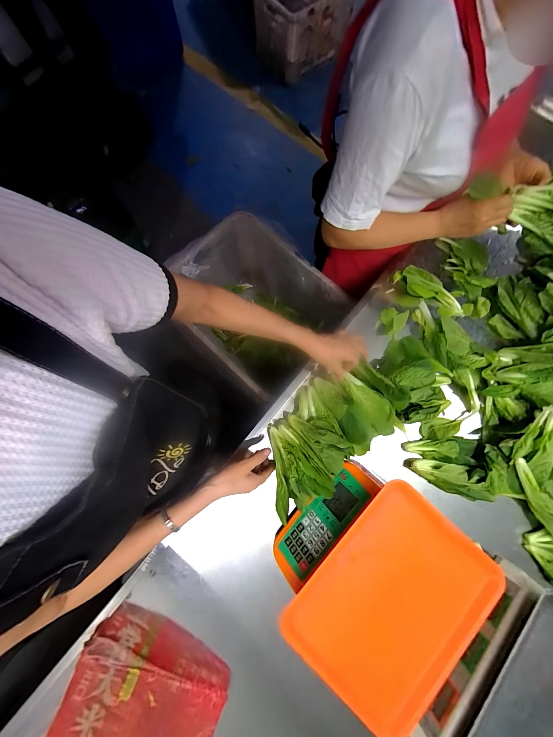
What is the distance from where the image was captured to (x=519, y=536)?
0.519m

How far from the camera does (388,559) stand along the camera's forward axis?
1.326 feet

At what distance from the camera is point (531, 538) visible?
0.507 metres

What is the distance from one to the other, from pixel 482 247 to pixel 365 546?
2.417ft

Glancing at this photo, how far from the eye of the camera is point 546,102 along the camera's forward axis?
2.295 ft

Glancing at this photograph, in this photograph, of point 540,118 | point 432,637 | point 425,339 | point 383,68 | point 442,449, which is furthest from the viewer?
point 540,118

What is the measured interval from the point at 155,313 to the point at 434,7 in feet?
1.493

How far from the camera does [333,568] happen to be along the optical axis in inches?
15.70

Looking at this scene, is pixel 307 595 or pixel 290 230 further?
pixel 290 230

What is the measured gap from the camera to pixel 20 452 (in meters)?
0.167

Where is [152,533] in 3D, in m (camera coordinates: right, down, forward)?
(-0.181, 0.241, 0.359)

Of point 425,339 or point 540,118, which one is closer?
point 425,339

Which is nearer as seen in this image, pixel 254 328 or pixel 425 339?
pixel 254 328

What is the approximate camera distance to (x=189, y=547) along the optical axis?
159.2 cm

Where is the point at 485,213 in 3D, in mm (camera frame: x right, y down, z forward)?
(378, -281, 443)

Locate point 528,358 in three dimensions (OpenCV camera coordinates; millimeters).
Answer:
(532, -21, 517)

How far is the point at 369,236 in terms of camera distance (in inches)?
19.43

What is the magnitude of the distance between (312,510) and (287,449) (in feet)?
0.417

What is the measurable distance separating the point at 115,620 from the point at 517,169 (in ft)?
3.952

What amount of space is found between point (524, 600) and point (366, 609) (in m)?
0.276

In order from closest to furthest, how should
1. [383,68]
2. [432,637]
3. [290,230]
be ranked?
[383,68] → [432,637] → [290,230]

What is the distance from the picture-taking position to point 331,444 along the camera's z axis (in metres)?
0.458

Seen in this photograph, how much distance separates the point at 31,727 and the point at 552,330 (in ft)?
4.083
